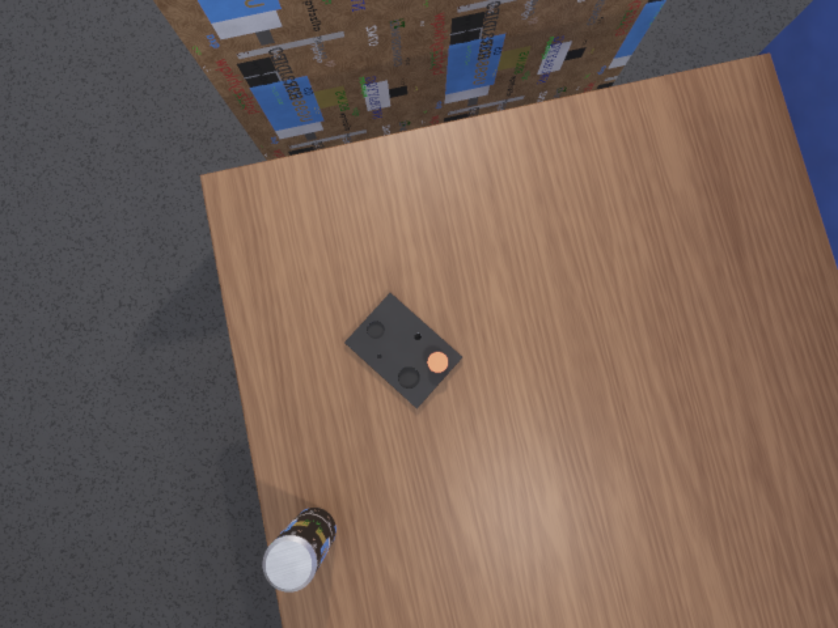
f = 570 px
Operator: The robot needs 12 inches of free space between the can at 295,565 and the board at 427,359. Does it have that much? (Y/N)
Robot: N
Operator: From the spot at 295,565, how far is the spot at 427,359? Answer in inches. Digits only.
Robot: 11
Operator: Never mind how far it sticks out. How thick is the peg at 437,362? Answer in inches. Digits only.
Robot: 1
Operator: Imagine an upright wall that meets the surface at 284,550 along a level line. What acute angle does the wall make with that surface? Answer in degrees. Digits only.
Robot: 89
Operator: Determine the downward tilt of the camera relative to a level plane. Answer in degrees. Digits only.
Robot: 83
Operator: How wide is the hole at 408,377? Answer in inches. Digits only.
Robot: 1
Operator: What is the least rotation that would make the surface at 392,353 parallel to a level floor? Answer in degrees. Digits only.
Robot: 0
